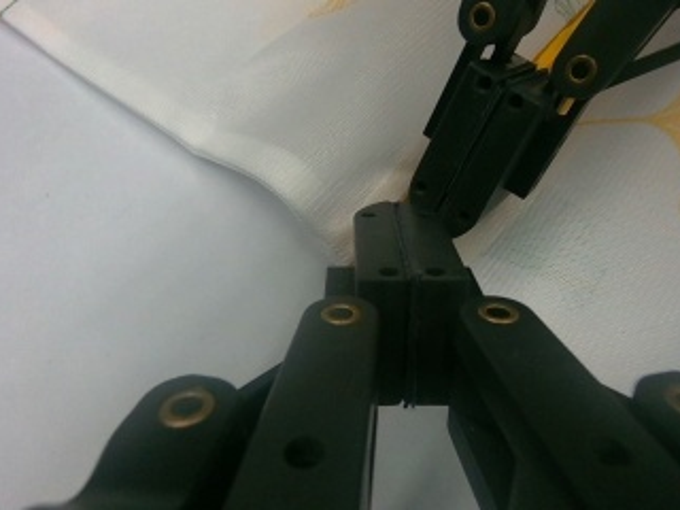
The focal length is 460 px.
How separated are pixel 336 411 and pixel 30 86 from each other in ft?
0.575

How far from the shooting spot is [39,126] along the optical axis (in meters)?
0.156

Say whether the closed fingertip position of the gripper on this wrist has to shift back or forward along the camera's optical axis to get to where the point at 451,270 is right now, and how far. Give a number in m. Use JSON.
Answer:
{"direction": "back", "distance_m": 0.046}

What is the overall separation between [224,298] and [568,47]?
95mm

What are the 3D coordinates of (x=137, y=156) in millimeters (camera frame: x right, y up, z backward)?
(-63, 31, -147)

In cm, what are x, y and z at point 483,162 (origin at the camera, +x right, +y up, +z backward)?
(2.8, 1.8, -8.9)

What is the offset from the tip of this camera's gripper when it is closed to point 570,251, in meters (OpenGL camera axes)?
(0.046, 0.003, -0.009)

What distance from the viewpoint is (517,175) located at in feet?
0.312

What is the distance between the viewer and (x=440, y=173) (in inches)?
3.74

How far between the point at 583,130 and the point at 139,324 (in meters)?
0.136

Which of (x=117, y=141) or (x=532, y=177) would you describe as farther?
(x=117, y=141)

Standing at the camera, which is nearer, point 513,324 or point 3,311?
point 513,324

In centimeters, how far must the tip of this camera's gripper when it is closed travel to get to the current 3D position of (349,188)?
2.4

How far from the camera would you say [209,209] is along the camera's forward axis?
0.135 metres

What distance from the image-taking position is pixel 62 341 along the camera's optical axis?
0.389 ft

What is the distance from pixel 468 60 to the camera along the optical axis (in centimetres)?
9.2

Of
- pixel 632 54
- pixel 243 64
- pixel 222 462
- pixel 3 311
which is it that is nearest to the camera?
pixel 222 462

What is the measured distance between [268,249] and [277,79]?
0.053 m

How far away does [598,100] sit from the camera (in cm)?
13.7

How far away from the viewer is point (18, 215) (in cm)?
13.8

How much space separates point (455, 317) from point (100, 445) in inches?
3.47

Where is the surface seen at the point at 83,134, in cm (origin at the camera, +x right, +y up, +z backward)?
(-8.3, 3.9, -15.3)

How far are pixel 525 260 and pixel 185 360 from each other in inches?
3.54

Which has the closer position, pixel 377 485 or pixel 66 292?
pixel 377 485

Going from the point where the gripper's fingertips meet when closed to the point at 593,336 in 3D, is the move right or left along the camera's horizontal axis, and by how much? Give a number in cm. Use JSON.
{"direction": "right", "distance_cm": 4.6}

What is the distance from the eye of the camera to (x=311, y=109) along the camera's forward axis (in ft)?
0.424

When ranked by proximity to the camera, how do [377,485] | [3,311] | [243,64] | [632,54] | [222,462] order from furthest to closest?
[243,64]
[3,311]
[377,485]
[632,54]
[222,462]
